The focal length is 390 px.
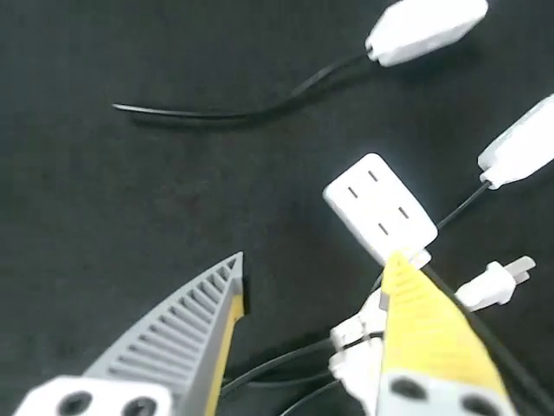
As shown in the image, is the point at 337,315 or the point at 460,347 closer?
the point at 460,347

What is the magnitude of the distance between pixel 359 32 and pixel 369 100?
0.037 m

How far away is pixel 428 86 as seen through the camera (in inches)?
8.25

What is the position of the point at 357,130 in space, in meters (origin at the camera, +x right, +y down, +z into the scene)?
(0.046, -0.038, 0.204)

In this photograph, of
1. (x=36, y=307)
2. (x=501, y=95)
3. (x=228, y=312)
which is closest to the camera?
(x=228, y=312)

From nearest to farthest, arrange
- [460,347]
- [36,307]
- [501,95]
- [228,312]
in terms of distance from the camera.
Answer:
[460,347], [228,312], [36,307], [501,95]

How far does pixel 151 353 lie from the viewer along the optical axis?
86mm

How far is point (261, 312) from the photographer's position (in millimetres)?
191

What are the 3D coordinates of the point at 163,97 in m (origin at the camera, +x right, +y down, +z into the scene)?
(-0.053, -0.053, 0.199)

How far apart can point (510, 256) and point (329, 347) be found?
0.343 ft

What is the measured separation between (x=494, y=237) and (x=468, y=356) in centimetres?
14.4

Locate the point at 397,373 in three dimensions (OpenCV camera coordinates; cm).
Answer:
(2.4, 3.2, 7.4)

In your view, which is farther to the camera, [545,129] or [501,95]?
[501,95]

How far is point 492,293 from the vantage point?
0.186 metres

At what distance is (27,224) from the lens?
18.8cm

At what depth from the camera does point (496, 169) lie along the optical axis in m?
0.190

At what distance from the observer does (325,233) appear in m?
0.197

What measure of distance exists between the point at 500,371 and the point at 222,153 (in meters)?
0.177

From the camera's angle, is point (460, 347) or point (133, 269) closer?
point (460, 347)

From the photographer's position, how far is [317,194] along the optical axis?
0.653 ft

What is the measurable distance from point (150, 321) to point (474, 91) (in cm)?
20.1

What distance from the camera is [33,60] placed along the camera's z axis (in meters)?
0.197

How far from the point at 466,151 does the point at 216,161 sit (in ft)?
0.426
